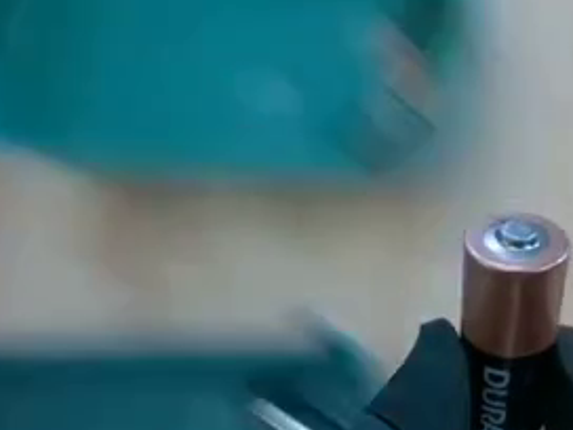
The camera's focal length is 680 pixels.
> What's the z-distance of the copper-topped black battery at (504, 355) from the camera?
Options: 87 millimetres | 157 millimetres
87 millimetres
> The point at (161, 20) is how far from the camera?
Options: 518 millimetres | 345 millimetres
345 millimetres
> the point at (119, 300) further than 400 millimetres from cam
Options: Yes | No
No
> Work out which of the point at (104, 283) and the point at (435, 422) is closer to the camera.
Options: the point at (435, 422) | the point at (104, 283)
the point at (435, 422)
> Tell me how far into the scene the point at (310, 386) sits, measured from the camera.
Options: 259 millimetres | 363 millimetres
259 millimetres
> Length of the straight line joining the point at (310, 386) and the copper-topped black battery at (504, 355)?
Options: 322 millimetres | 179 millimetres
179 millimetres
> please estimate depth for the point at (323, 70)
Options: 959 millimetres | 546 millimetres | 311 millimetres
311 millimetres
